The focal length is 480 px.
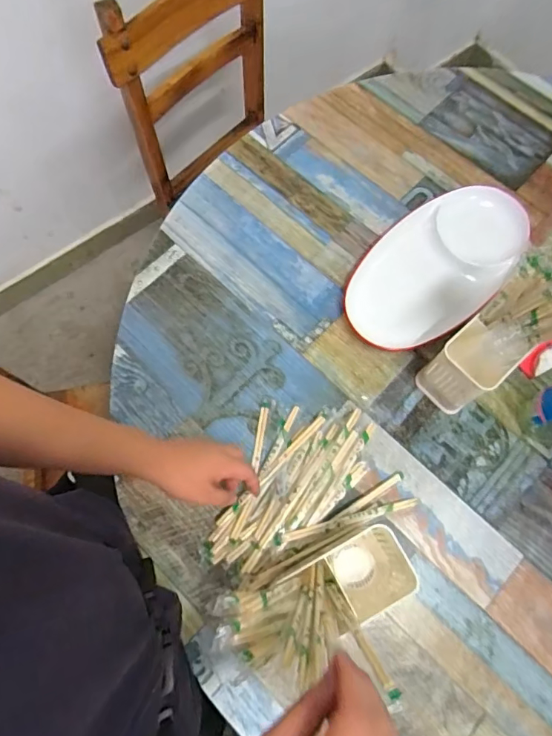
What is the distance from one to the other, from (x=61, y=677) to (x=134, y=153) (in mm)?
1288

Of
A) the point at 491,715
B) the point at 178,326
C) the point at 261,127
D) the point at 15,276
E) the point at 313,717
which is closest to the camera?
the point at 313,717

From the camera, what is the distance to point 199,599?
0.596 m

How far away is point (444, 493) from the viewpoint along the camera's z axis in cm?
63.6

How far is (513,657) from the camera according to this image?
57.6 centimetres

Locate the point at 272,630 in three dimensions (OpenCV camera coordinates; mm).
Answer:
(-3, 243, 445)

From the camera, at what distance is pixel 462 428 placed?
2.174ft

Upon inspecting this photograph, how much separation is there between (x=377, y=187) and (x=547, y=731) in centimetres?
76.5

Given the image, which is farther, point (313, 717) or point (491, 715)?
point (491, 715)

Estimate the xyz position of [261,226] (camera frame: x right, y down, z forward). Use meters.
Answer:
(-0.023, -0.226, 0.762)

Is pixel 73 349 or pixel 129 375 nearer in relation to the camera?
pixel 129 375

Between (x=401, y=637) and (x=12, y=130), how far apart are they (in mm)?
1214

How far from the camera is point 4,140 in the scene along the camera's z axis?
1057 millimetres

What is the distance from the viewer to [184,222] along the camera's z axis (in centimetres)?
76.7

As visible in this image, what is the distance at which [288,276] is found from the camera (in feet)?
2.427

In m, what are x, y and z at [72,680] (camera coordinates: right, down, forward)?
(-0.119, 0.182, 0.281)

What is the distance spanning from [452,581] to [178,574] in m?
0.343

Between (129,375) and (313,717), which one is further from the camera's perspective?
(129,375)

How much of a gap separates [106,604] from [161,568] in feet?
0.929

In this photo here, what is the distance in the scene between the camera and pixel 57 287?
4.970 ft

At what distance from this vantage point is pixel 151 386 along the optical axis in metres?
0.687

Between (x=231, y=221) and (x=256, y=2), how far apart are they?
505mm

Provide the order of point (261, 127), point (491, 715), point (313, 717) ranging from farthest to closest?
1. point (261, 127)
2. point (491, 715)
3. point (313, 717)
